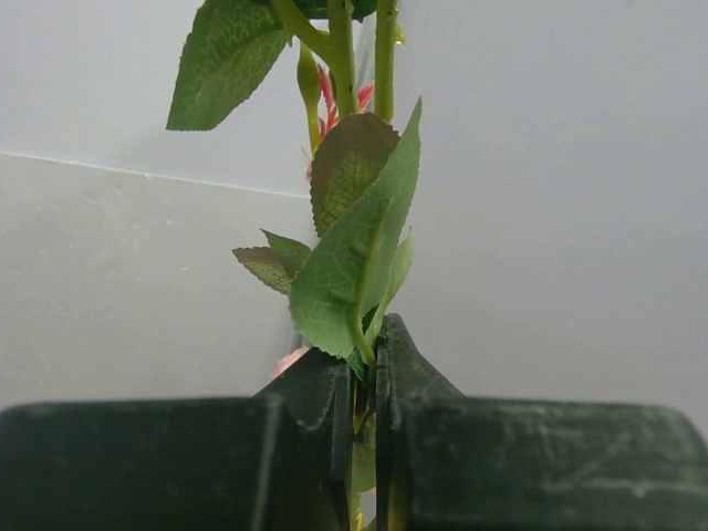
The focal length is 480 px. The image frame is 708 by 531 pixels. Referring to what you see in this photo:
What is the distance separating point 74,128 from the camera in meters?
0.462

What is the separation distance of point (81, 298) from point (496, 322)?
48.8 cm

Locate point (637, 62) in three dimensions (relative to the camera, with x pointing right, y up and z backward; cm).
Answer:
(32.3, 23.1, -52.9)

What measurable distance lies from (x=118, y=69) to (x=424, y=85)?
15.89 inches

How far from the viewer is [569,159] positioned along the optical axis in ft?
1.864

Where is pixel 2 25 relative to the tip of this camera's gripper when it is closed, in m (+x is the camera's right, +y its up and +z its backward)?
(-0.292, 0.216, -0.252)

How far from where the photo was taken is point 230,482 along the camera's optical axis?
3.1 cm

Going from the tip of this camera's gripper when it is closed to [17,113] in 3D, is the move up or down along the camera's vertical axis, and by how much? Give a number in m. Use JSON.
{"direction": "up", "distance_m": 0.152}

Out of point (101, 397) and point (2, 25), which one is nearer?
point (2, 25)

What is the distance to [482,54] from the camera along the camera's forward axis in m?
0.639

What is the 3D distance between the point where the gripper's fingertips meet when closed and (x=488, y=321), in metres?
0.508

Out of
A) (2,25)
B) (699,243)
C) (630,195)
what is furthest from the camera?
(630,195)

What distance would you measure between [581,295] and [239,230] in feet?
1.440

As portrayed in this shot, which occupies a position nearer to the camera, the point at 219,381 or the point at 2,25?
the point at 2,25

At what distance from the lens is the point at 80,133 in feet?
1.534

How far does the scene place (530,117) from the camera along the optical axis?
1.963ft

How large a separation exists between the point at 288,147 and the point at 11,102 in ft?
1.056

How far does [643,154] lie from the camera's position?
1.711 feet

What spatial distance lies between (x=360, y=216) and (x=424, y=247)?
0.606 m

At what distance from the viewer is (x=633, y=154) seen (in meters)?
0.527

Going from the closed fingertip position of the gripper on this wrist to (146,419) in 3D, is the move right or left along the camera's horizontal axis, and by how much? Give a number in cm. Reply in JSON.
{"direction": "left", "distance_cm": 1.7}

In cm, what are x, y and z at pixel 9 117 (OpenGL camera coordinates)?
(-29.9, 12.8, -42.2)

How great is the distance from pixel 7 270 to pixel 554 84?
631 millimetres

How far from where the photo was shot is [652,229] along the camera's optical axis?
514mm

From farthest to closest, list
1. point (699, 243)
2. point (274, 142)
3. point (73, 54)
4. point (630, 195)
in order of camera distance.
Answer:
point (274, 142) > point (630, 195) > point (699, 243) > point (73, 54)

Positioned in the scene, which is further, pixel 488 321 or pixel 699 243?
pixel 488 321

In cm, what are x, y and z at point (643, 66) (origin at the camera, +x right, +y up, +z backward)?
(32.7, 22.4, -52.4)
